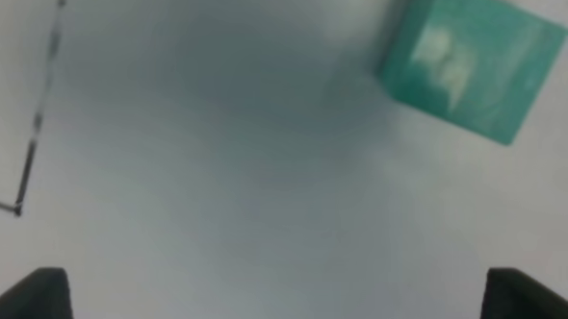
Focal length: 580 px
(1) Checking alignment with the teal cube near (470, 59): does the arm go left or right?
Solution: It's right for the teal cube near (470, 59).
(2) Given the gripper's current pointing direction, how far ahead of the fingertips is the teal cube near (470, 59)? Answer in centimeters.
Solution: The teal cube near (470, 59) is 7.4 cm ahead.
